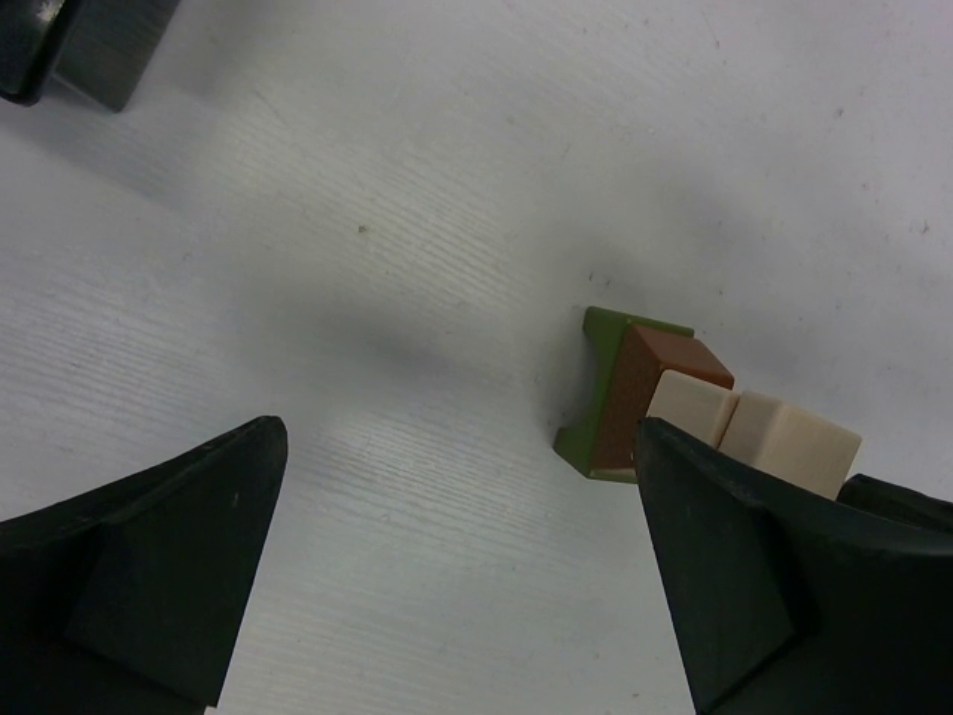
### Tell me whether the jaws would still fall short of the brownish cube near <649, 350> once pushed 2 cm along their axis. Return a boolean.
True

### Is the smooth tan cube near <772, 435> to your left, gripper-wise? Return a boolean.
False

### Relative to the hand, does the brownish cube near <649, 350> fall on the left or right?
Right.

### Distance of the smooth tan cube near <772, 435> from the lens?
13.9 cm.

